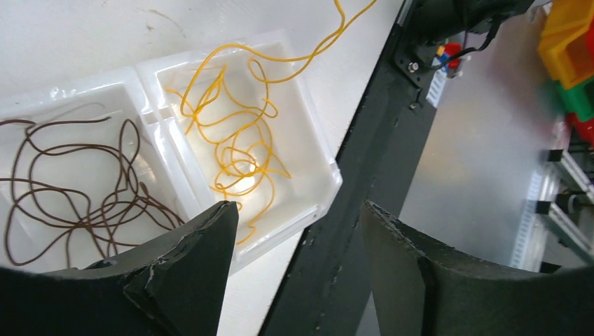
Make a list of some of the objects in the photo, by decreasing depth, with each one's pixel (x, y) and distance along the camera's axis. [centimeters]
- yellow cord: [241, 171], 30.3 cm
- white plastic bin: [300, 141], 29.4 cm
- brown cord: [130, 199], 25.3 cm
- white plastic bin: [120, 95], 20.0 cm

